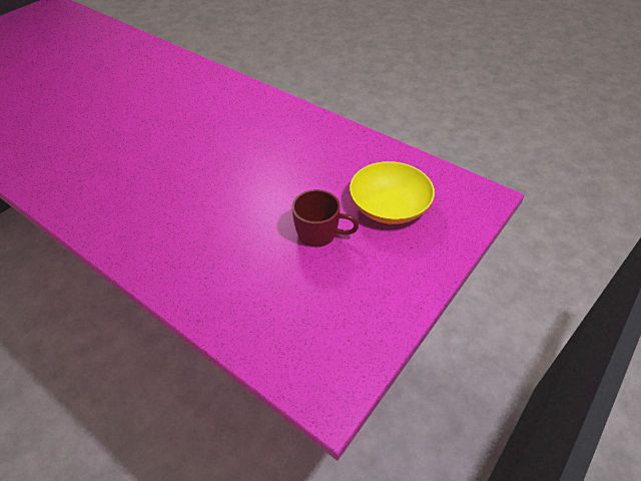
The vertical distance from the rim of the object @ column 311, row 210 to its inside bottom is 8 cm.
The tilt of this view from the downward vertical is 42°.
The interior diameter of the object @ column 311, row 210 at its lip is 8 cm.
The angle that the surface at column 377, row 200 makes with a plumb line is 89°.
